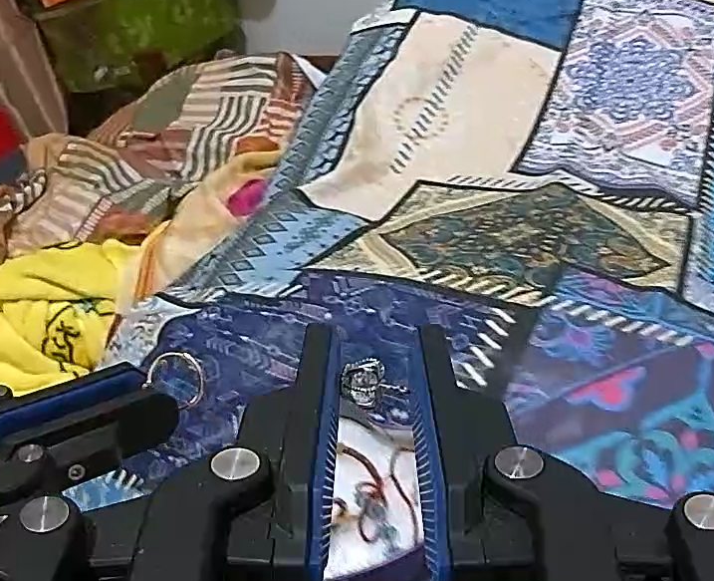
<question>How much more distant than pixel <504, 178> is pixel <269, 136>? Measure in centimeters. Roughly is fine.</question>
<answer>Approx. 47 cm.</answer>
<question>Kindly provide the distance between pixel <469, 56> and pixel <281, 309>. Measure in centimeters. Roughly is fine.</question>
<answer>Approx. 39 cm.</answer>
<question>I'm trying to figure out how much farther back pixel <196, 150> is than pixel <673, 194>. Any idea? Measure in centimeters. Roughly is fine.</question>
<answer>Approx. 52 cm.</answer>
<question>Is pixel <281, 309> in excess of 80 cm from the lens?</question>
<answer>No.</answer>
<question>depth from camera for pixel <94, 137>
Measure in centimeters. Roughly is fine.</question>
<answer>Approx. 113 cm.</answer>
<question>In three-dimensional space, how far apart are pixel <94, 137> and pixel <673, 194>? Measure in centimeters. Roughly is fine.</question>
<answer>Approx. 107 cm.</answer>
<question>At what distance from the camera does pixel <469, 56> appear? Measure in centimeters. Roughly is fine.</question>
<answer>Approx. 60 cm.</answer>
